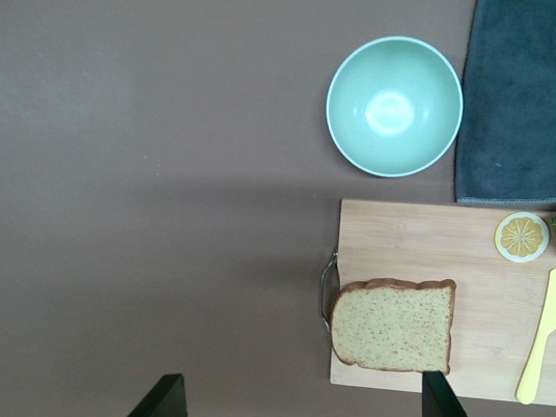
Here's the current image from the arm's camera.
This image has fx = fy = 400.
Query: I'm curious how wide the slice seen at (389, 323) is. Give it in metres. Leave out the unit.
Result: 0.137
Query: Let me know the depth of the slice seen at (389, 323). Give it in metres. Leave out the unit.
Result: 0.467
